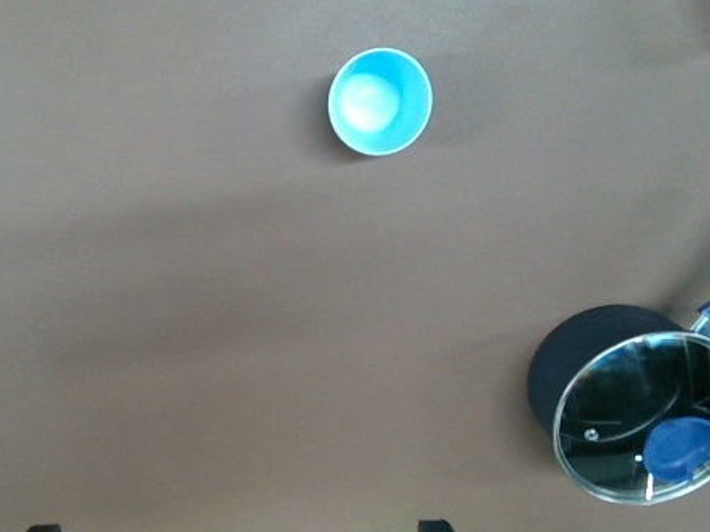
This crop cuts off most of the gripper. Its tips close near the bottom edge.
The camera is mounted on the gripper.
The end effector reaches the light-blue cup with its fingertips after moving 9.8 centimeters right, 20.6 centimeters up and 37.6 centimeters forward.
